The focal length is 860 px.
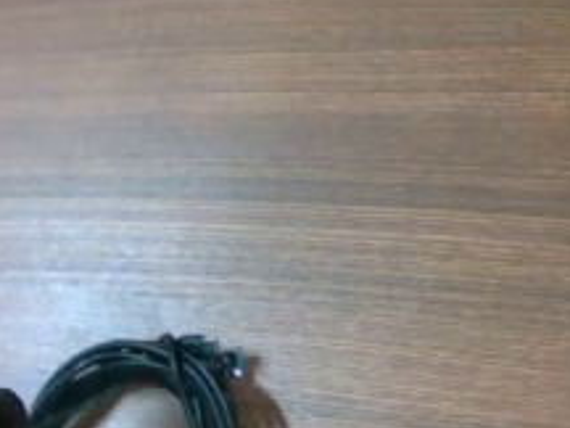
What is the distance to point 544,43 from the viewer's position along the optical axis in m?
0.42

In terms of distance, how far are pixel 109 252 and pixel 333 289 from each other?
12.8 cm

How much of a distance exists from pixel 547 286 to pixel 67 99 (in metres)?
0.31

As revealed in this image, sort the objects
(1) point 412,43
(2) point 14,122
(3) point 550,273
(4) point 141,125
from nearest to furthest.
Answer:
(3) point 550,273 < (1) point 412,43 < (4) point 141,125 < (2) point 14,122

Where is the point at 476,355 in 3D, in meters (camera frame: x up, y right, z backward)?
(-0.061, 0.083, -0.369)

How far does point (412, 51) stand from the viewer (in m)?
0.45

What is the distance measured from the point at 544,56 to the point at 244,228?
17.5 centimetres

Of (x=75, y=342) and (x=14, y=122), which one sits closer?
(x=75, y=342)

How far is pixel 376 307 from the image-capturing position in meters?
0.40

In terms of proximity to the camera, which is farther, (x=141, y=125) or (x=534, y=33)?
(x=141, y=125)

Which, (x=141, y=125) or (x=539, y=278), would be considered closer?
(x=539, y=278)

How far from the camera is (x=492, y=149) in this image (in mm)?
406

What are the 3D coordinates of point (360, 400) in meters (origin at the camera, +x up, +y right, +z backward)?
(-0.080, 0.034, -0.383)

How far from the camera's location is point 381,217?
0.41 metres

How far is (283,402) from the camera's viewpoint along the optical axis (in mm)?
397

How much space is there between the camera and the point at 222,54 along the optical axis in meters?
0.50

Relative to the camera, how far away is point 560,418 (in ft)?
1.13

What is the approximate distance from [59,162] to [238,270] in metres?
0.14

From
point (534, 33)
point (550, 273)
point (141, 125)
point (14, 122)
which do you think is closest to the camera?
point (550, 273)

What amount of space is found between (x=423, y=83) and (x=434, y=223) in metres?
0.08

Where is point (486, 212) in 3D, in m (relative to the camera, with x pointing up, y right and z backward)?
(0.000, 0.095, -0.394)

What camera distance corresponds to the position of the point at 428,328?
38.2 centimetres

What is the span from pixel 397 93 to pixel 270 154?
73mm
